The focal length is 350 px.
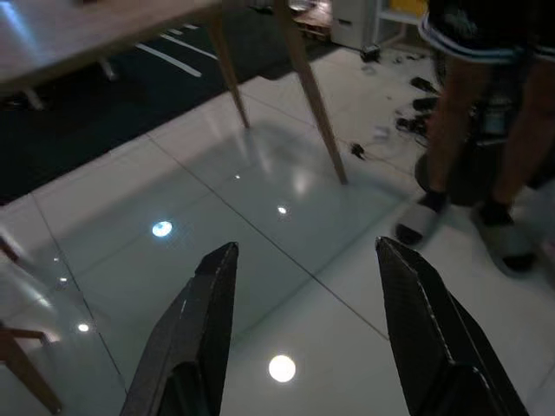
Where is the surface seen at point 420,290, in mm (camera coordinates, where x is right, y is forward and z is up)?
(32, 81, -19)

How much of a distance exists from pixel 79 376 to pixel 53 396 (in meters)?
0.060

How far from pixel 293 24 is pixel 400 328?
0.903 metres

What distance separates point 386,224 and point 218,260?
102.9 cm

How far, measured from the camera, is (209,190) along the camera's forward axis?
1268mm

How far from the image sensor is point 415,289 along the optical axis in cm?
8.3

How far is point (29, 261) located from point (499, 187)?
1385mm

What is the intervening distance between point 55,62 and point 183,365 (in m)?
0.617

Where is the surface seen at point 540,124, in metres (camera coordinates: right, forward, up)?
(0.583, 0.800, 0.187)

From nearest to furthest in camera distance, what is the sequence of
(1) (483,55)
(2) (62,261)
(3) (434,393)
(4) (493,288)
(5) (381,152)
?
1. (3) (434,393)
2. (1) (483,55)
3. (4) (493,288)
4. (2) (62,261)
5. (5) (381,152)

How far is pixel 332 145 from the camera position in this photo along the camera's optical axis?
1112 millimetres

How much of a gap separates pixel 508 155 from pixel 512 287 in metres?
0.330

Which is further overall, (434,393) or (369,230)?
(369,230)

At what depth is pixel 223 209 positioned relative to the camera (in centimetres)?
119.4

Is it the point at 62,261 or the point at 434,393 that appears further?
the point at 62,261

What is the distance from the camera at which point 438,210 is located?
1.030 m

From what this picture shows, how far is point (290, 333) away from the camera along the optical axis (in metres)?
0.867

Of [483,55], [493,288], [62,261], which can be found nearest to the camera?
[483,55]

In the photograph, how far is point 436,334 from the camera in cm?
7.2

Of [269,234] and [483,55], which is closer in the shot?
[483,55]

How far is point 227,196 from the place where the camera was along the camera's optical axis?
1235mm

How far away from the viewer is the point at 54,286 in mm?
1034

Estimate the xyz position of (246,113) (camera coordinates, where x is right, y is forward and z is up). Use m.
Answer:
(-0.157, 1.620, 0.424)
